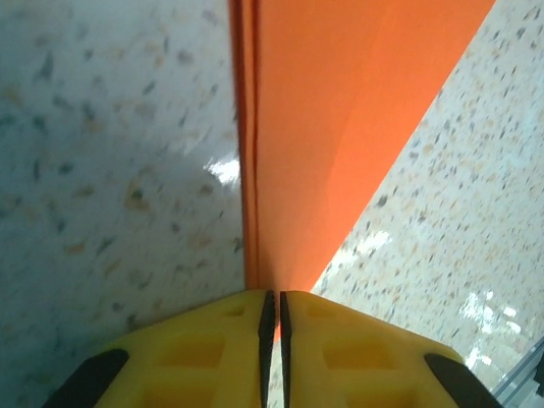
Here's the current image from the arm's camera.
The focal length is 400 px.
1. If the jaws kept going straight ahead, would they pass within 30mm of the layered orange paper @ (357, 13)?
No.
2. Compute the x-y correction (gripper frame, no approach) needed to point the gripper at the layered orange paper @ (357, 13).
Right: 1.6cm / up: 6.3cm.
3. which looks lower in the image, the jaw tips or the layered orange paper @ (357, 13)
The jaw tips.
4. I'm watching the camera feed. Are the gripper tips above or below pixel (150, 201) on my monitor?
Below.
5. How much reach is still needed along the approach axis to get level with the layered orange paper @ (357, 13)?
Approx. 1.8cm.
